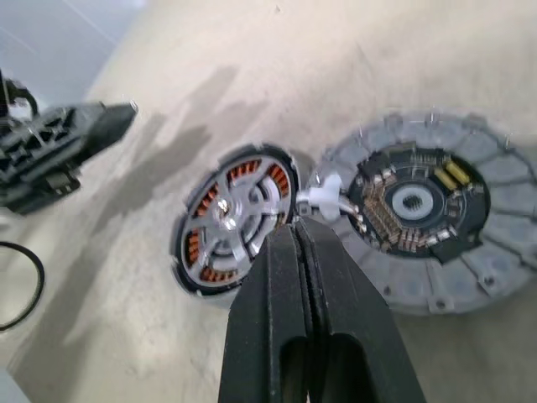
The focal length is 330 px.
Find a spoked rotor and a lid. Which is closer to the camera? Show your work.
Spoked rotor: at (231, 218), depth ~ 18.3 cm
Lid: at (415, 201), depth ~ 11.6 cm
Compare the depths: 11.6 < 18.3
Closer: lid
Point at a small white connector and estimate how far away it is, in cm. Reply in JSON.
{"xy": [323, 197], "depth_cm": 12.9}
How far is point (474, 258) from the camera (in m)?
0.10
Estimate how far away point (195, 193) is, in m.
0.21
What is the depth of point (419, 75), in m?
0.17
